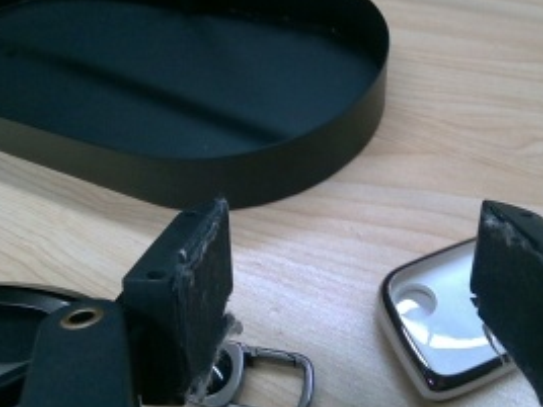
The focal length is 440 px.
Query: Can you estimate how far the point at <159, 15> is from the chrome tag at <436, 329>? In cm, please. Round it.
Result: 26 cm
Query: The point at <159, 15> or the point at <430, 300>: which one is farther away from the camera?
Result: The point at <159, 15>
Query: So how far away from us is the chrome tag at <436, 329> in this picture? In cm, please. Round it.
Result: 12 cm
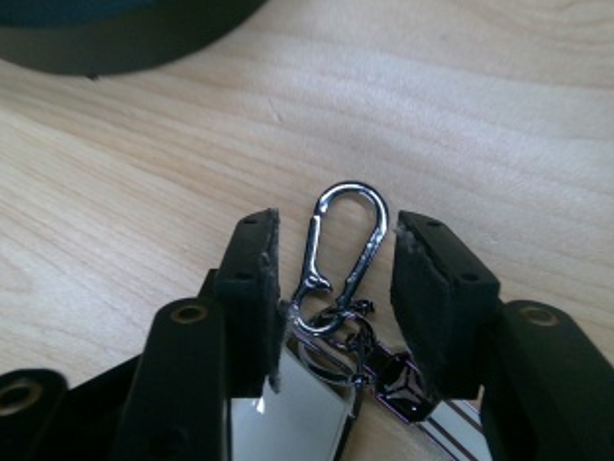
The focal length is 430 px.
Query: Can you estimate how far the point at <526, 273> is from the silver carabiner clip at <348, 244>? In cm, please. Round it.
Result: 5 cm
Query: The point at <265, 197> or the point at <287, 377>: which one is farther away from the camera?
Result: The point at <265, 197>
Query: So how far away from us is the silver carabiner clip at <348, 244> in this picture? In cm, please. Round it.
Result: 13 cm
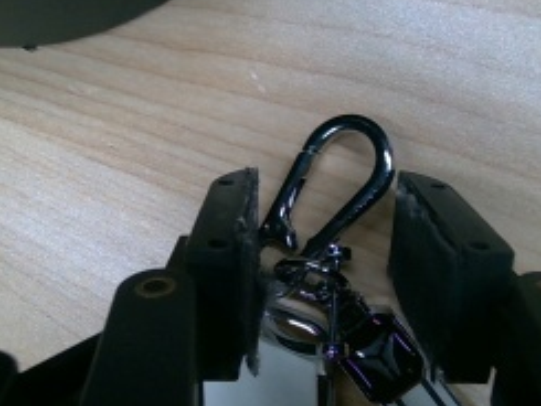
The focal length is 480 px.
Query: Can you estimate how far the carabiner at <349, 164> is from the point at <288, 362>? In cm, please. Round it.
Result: 5 cm
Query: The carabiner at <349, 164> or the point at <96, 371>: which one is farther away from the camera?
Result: The carabiner at <349, 164>
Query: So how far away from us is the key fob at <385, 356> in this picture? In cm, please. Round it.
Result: 9 cm
